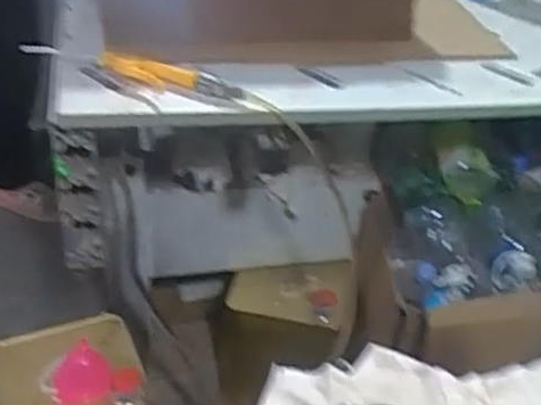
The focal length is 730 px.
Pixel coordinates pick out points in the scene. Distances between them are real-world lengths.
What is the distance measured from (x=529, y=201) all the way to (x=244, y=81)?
26.36 inches

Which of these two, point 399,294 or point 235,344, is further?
point 235,344

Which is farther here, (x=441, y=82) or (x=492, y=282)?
(x=492, y=282)

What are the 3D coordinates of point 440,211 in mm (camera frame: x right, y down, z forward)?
(309, 16, 1316)

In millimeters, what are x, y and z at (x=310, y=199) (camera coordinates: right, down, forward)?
(83, -6, 1514)

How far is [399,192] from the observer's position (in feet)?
4.680

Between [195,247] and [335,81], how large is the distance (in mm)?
580

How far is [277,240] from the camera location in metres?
1.563

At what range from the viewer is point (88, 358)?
1.338 m

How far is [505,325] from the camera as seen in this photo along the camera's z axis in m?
1.273

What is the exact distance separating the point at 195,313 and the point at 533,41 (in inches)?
44.51

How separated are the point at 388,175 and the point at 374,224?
0.446 ft

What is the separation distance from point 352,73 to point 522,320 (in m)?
0.552

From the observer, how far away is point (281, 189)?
1.498 meters

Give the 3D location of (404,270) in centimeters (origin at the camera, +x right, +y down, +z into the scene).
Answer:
(26.2, 13.2, 141.4)

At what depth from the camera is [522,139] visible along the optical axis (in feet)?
4.654

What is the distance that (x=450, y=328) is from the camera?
1.294 m

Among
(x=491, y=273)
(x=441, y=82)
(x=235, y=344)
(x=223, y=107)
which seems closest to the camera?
(x=223, y=107)

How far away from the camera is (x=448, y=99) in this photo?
1019mm

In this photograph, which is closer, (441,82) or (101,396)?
(441,82)

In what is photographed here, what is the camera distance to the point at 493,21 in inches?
50.68

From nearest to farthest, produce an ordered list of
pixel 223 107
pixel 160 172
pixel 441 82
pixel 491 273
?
1. pixel 223 107
2. pixel 441 82
3. pixel 491 273
4. pixel 160 172

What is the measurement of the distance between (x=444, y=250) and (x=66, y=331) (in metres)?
0.718
